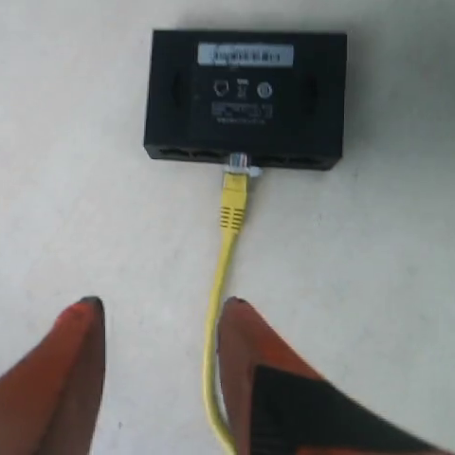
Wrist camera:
- gripper centering move for the black box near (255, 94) (centimetres): right by 4 and up by 5
- side offset from the fingertips to the label near (213, 54) (centimetres): right by 2
- depth at the label near (213, 54) (centimetres): 20
- remaining stroke from the jaw tips to the black box (centimetres): 10
